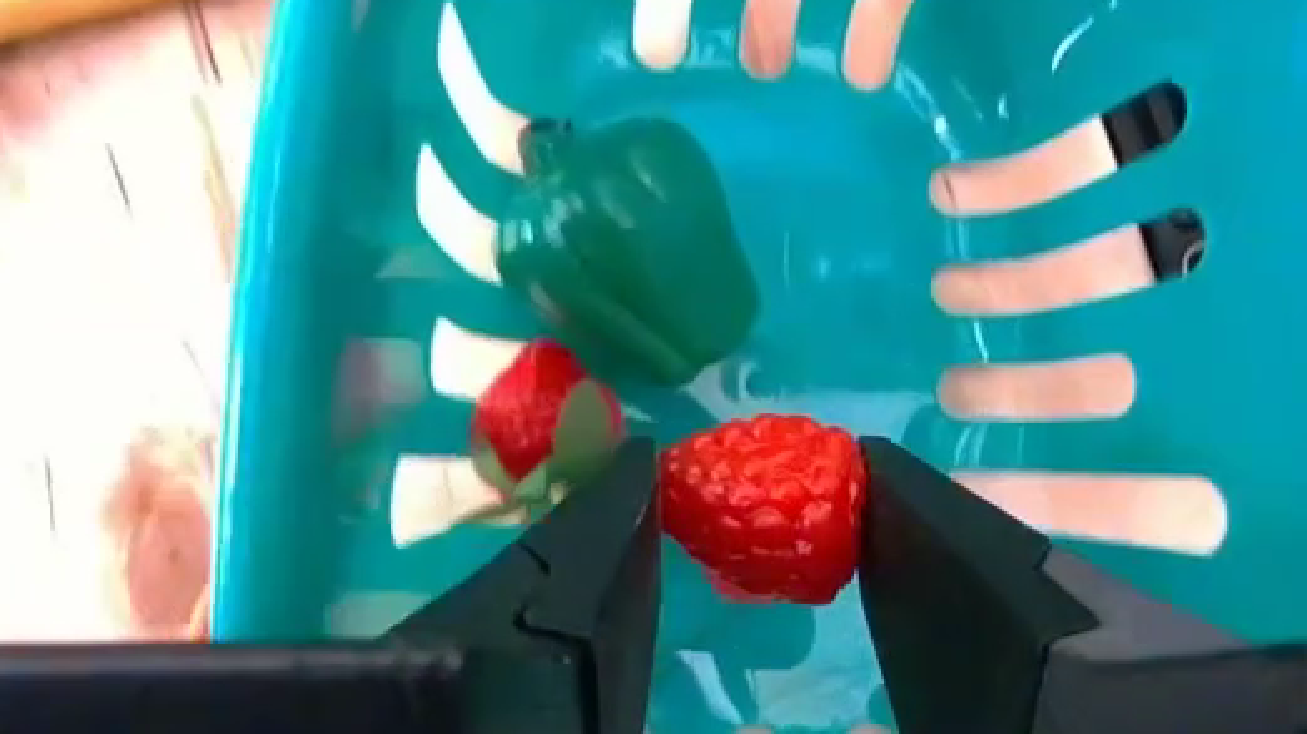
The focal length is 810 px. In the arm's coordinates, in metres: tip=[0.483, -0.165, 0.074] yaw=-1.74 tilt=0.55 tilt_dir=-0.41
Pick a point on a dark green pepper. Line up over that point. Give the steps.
Dark green pepper: at (629, 271)
Spot straight below the gripper: (771, 481)
Gap right in the image ≈ -0.016 m
Gap up in the image ≈ 0.042 m
Image right, in the arm's axes = (cos(yaw), sin(yaw)) = (cos(-1.74), sin(-1.74)) = (-0.168, -0.986)
Image up, in the arm's axes = (-sin(yaw), cos(yaw)) = (0.986, -0.168)
Move = gap right · image right + gap up · image up = -0.016 · (-0.168, -0.986) + 0.042 · (0.986, -0.168) = (0.044, 0.009) m
Target = tip + move = (0.483, -0.165) + (0.044, 0.009) = (0.527, -0.156) m
Length of the move = √(0.044² + 0.009²) = 0.045 m
Lined up to begin with (within 0.02 m)? 0.045 ≥ 0.02, so no
